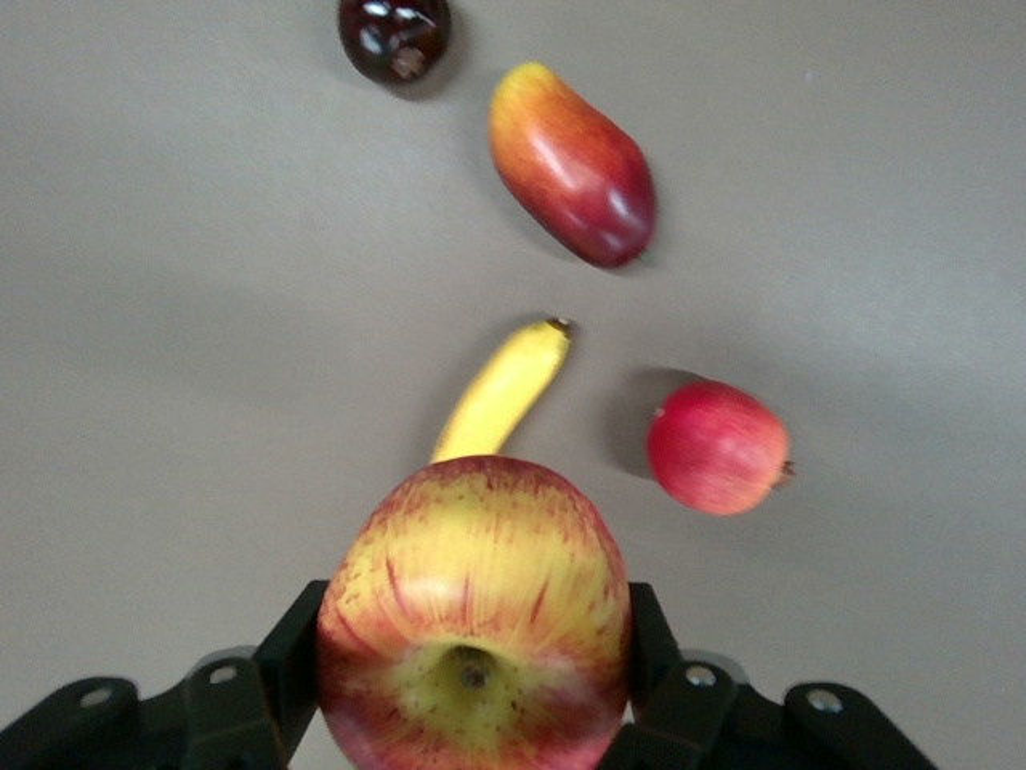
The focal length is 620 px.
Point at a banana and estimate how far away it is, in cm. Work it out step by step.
Position in the image: (521, 368)
Edge pixels: (478, 374), (526, 411)
Span in the image = sqrt((526 - 478)^2 + (411 - 374)^2) = 61 px
Actual span ≈ 3.7 cm
Distance = focal length * actual span / span in the image = 620 * 3.7 / 61 = 37.6 cm
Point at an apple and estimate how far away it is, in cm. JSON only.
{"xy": [475, 613], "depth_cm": 11.6}
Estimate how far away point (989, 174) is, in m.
0.364
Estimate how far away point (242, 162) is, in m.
0.386
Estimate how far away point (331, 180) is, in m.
0.386
